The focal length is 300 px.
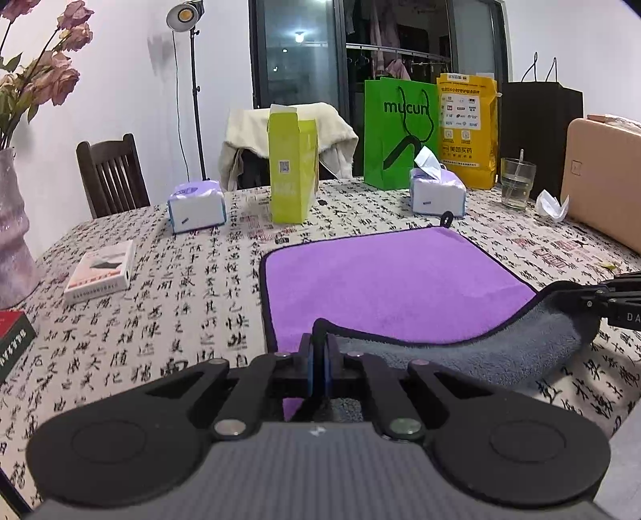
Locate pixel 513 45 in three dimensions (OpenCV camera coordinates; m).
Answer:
(1.879, -2.144, 1.813)

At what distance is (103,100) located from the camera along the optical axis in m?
0.76

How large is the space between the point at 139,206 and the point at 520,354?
1281 millimetres

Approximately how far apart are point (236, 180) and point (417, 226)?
3.719 ft

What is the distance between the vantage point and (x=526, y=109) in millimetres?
579

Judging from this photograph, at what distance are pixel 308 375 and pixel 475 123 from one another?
78.9 centimetres

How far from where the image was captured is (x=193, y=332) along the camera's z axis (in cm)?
25.6

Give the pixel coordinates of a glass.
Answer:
[517, 182]

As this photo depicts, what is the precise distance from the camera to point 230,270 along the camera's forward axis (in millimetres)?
361

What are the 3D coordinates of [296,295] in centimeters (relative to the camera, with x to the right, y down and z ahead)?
(-2.2, 2.9, 29.7)

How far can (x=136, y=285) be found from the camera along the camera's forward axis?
0.34 meters

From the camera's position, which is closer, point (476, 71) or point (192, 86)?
point (192, 86)

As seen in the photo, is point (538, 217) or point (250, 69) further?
point (250, 69)

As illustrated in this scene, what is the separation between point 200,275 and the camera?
0.35 m

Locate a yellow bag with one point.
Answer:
(467,128)

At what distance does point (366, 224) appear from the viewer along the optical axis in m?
0.48

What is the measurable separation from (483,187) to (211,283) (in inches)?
28.24

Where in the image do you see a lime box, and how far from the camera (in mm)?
(293, 168), 450 mm

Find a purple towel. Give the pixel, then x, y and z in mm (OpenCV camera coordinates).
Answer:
[385, 280], at (71, 15, 315)

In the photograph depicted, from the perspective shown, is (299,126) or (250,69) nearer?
(299,126)

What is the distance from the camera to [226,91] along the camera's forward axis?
1608 millimetres

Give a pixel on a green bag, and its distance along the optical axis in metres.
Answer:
[401,132], 0.632 metres

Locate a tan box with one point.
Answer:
[605,180]
